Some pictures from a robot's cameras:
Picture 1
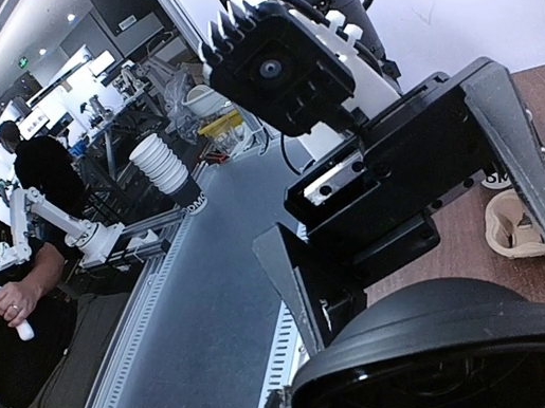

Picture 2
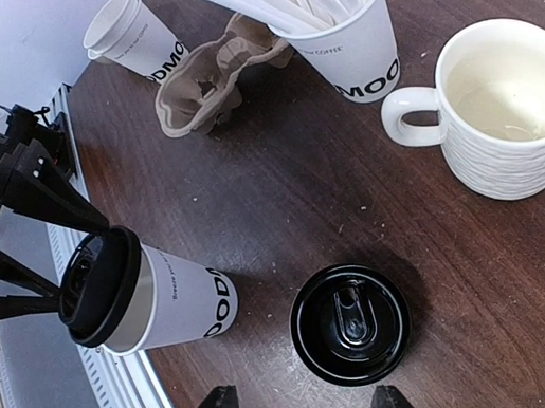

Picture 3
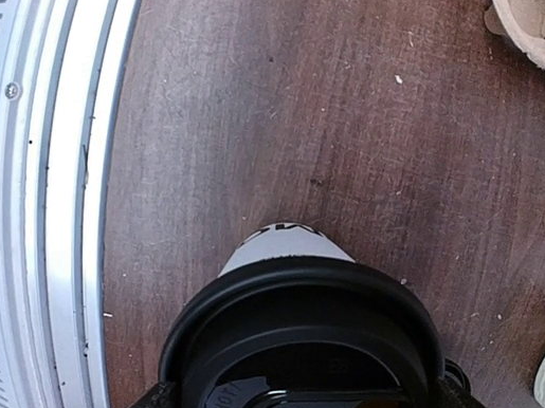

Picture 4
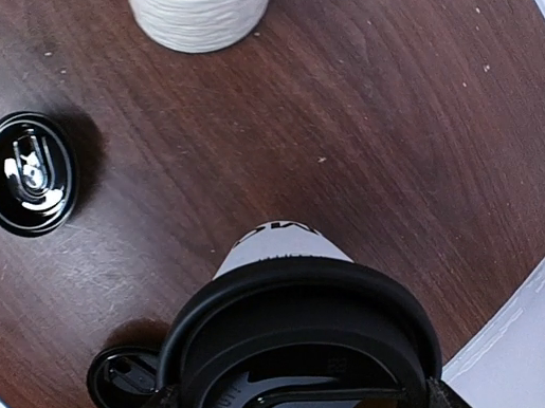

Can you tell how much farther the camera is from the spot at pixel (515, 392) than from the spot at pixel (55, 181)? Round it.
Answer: around 5cm
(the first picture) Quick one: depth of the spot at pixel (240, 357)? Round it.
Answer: around 51cm
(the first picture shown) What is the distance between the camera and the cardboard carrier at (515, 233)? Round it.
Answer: around 39cm
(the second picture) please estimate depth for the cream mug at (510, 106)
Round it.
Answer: around 22cm
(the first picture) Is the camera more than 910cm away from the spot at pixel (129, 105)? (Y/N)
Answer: N
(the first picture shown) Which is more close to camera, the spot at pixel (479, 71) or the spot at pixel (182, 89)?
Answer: the spot at pixel (479, 71)
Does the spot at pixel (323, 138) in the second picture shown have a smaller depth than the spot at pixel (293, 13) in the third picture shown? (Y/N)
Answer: N
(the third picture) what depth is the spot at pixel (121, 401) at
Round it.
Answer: around 22cm
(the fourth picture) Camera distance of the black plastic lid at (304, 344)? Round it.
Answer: around 8cm
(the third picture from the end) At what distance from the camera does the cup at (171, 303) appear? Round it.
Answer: around 23cm
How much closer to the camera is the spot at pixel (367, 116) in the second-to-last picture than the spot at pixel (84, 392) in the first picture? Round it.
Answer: 46cm
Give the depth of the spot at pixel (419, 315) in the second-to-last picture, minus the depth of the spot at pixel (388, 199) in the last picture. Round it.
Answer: -19cm
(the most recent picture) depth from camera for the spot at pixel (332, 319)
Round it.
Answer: around 8cm
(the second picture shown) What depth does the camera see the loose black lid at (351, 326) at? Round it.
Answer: around 25cm
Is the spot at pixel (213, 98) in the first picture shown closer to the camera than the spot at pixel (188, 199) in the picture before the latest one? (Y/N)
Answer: N
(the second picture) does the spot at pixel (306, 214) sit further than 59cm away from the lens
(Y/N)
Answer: N
